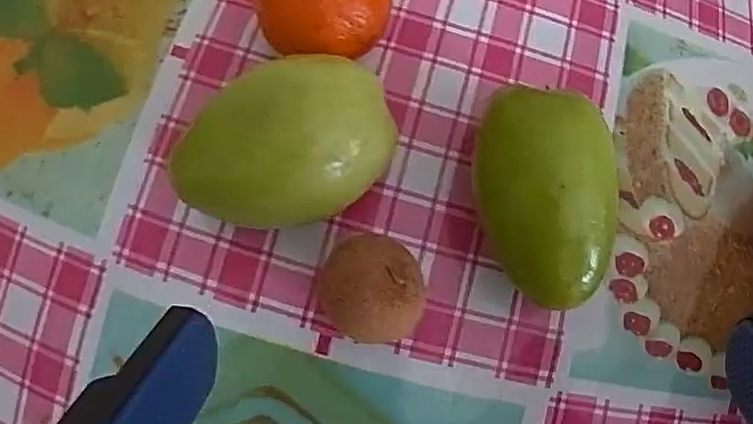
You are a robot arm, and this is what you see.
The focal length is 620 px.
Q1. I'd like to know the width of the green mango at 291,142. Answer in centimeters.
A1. 3.7

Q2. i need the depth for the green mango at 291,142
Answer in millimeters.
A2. 129

